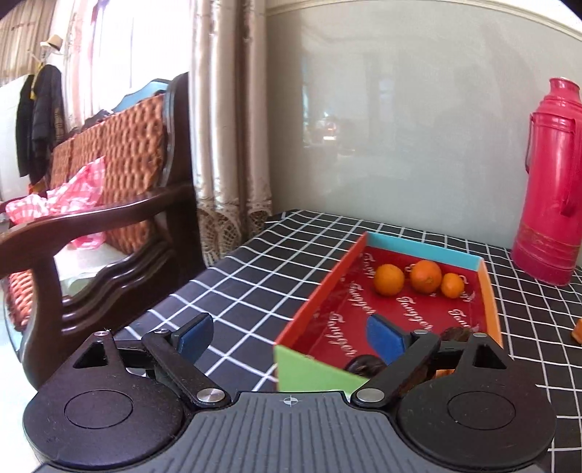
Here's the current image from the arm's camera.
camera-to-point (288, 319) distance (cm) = 28.4
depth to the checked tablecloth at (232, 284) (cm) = 34.7
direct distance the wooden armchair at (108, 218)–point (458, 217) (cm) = 71.7
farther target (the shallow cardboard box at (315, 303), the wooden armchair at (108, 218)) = wooden armchair
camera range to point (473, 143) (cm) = 41.8
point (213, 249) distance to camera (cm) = 63.5
